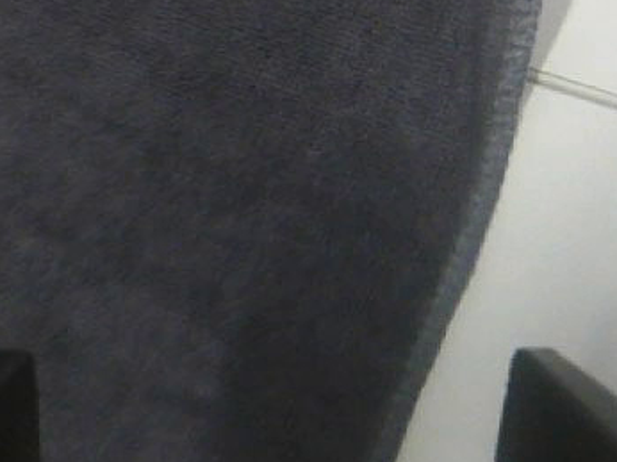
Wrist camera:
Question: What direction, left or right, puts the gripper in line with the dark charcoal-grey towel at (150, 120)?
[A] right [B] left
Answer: B

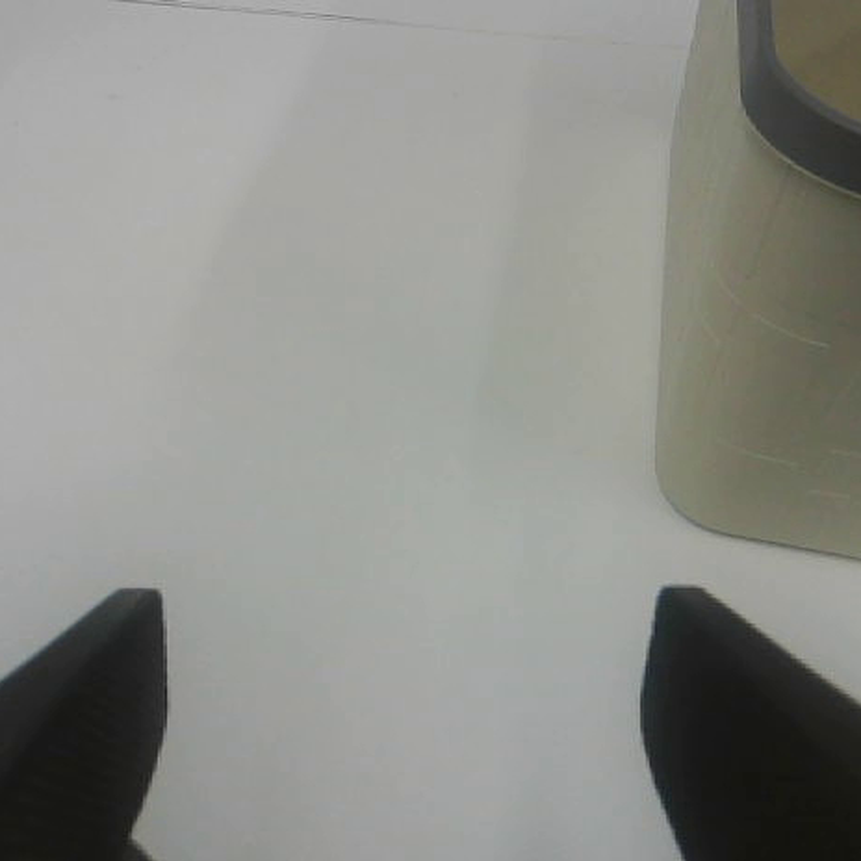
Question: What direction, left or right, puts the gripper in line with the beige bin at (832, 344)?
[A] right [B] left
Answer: A

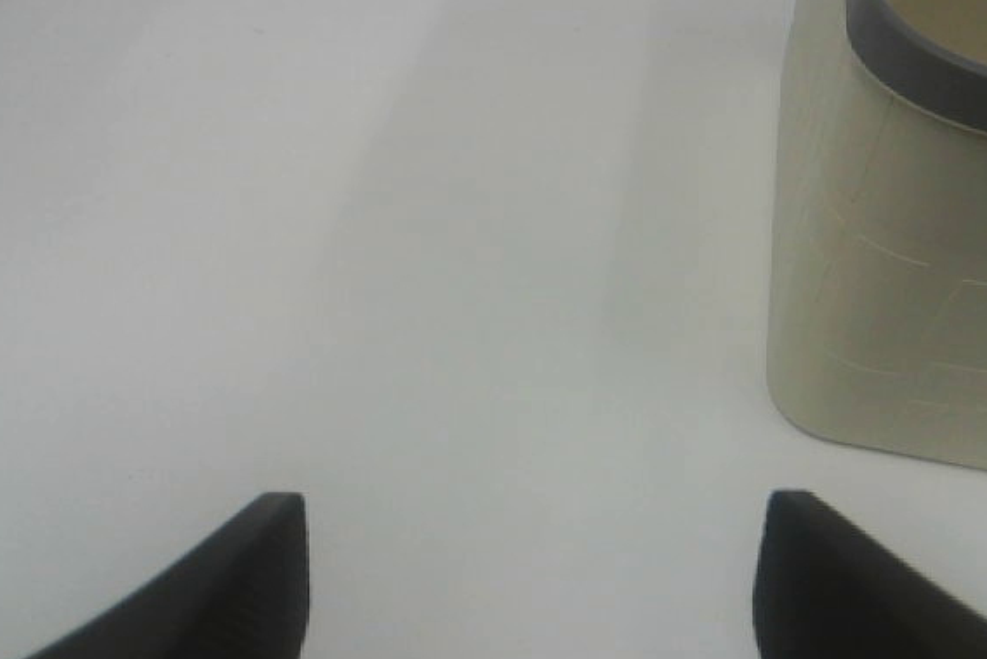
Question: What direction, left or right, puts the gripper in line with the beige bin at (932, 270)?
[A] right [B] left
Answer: A

